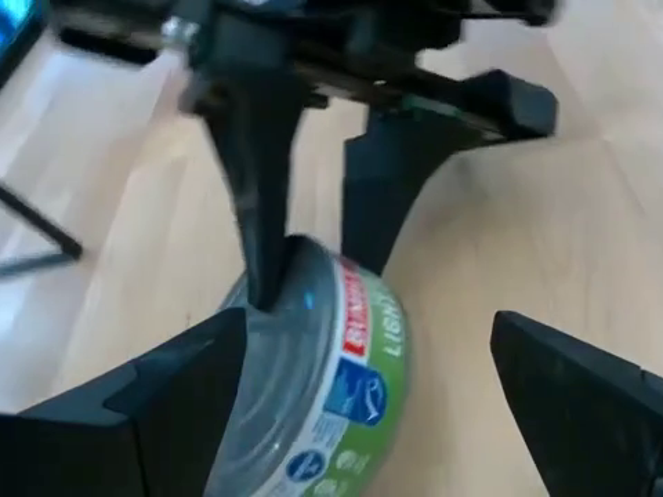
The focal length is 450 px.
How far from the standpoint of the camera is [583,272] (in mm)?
169

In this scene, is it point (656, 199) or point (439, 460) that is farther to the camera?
point (656, 199)

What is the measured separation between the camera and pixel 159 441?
6.3 centimetres

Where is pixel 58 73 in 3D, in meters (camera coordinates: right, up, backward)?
(-0.287, 0.184, -0.466)

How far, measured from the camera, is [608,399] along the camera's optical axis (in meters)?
0.069

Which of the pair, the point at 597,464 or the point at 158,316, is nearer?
the point at 597,464

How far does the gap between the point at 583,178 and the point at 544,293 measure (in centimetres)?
6.1

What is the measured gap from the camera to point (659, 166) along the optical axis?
0.610ft

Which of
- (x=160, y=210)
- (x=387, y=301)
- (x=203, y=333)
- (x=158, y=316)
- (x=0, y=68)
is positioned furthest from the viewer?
(x=0, y=68)

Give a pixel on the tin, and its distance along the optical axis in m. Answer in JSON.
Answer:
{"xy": [312, 373], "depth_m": 0.114}

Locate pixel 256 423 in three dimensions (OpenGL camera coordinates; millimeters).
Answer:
(-20, -48, -121)

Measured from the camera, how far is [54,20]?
0.119 m

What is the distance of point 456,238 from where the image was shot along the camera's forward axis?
0.197 metres

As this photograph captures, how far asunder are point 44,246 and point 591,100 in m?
0.336

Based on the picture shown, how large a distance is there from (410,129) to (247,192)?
0.211 ft

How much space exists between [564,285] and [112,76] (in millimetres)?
425

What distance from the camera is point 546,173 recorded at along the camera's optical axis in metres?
0.202

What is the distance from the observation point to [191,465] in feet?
0.245
